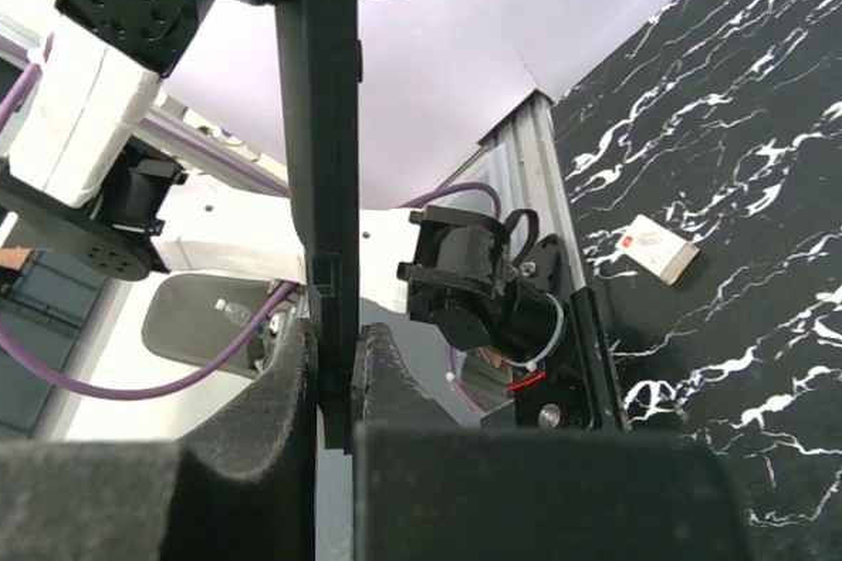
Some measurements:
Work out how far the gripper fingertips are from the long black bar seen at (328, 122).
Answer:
The fingertips are 6.7 centimeters from the long black bar seen at (328, 122).
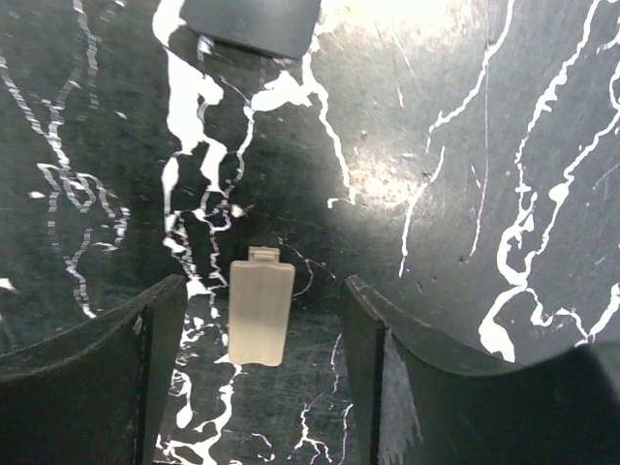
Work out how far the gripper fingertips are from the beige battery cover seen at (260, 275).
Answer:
The fingertips are 1.3 centimeters from the beige battery cover seen at (260, 275).
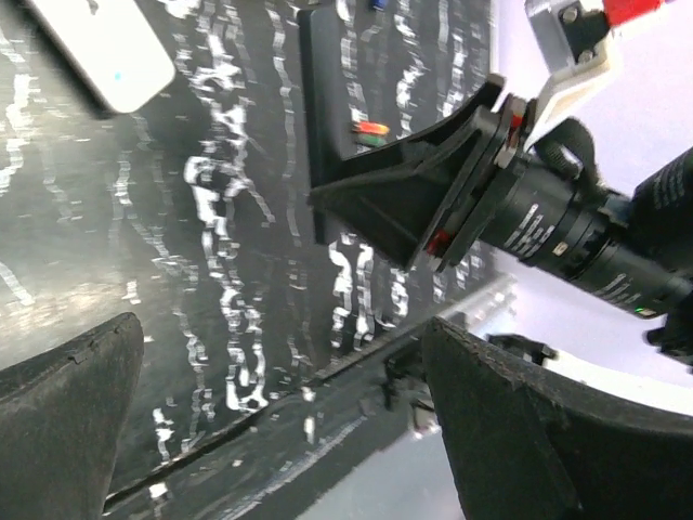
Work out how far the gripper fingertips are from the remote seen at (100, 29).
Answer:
The fingertips are 20.8 centimeters from the remote seen at (100, 29).
